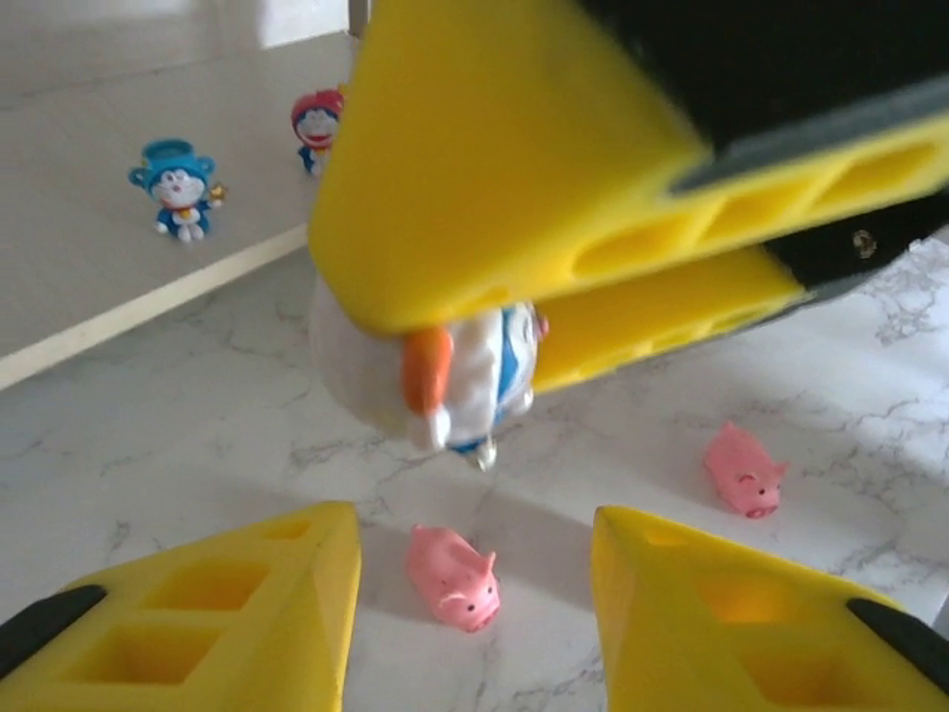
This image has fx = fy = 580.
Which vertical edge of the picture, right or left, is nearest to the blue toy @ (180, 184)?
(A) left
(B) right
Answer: A
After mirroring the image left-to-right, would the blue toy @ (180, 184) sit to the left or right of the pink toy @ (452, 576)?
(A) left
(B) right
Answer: B
